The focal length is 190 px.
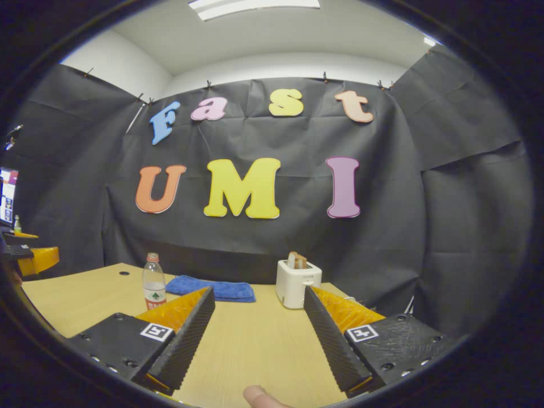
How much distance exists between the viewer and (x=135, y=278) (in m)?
0.652

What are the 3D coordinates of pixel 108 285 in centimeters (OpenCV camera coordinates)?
(-68.3, 37.2, 47.6)

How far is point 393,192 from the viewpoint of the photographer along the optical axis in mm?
723

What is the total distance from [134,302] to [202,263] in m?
0.409

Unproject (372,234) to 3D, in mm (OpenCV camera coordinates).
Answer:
(441, 137, 723)

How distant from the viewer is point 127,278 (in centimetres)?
62.3

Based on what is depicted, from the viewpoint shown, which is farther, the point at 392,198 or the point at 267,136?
the point at 267,136

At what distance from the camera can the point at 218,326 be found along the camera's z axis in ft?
1.322

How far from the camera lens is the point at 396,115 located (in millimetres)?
746

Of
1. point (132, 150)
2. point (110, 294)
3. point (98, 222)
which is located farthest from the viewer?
point (132, 150)

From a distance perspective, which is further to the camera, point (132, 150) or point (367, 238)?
point (132, 150)

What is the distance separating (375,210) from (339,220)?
0.174 metres

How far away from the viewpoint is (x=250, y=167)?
846 mm

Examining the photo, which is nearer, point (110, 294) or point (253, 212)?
point (110, 294)

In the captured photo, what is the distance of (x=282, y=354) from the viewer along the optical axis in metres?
0.288

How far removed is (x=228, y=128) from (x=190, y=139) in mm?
224

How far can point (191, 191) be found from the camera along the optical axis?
33.83 inches

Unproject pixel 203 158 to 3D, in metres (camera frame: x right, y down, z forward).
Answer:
(-0.339, -0.271, 0.884)

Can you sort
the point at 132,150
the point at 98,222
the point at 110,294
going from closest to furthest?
the point at 110,294 < the point at 98,222 < the point at 132,150

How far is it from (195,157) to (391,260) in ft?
3.637

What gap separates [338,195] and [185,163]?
76.7 cm

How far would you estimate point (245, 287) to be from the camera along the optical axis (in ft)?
2.427

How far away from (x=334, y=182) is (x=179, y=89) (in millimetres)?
1410
